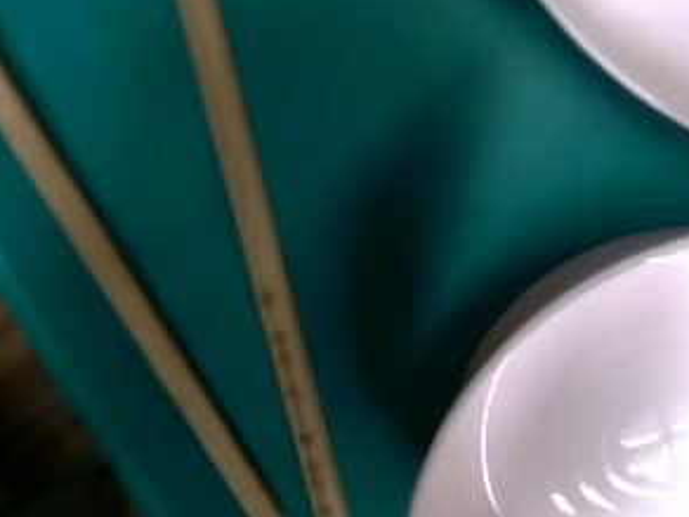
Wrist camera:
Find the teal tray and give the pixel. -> x=404, y=88
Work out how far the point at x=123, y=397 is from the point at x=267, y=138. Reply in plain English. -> The distance separating the point at x=123, y=397 and the point at x=267, y=138 is roughly 6.2 centimeters.
